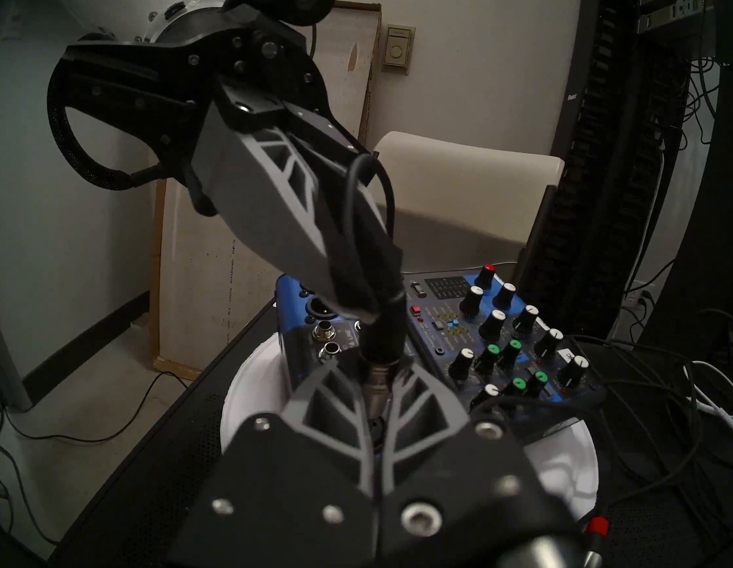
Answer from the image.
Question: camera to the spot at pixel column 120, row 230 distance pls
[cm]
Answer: roughly 109.7 centimetres

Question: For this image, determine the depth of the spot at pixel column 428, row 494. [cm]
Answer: roughly 5.7 centimetres

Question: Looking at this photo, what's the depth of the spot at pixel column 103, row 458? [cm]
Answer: roughly 73.3 centimetres

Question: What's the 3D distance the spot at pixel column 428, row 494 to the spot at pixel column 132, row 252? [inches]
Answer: roughly 57.9 inches

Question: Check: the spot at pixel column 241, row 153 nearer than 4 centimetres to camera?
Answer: nope

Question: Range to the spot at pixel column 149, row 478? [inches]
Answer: roughly 5.8 inches

